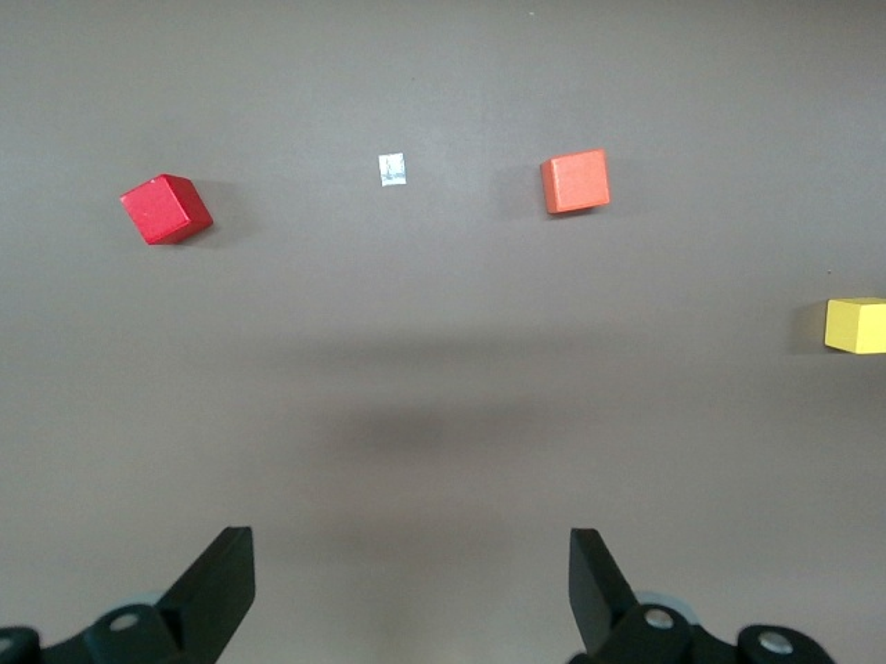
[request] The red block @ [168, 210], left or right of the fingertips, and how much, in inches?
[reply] Left: 9.7 in
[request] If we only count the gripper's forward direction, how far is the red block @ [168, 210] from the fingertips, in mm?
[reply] Approx. 340 mm
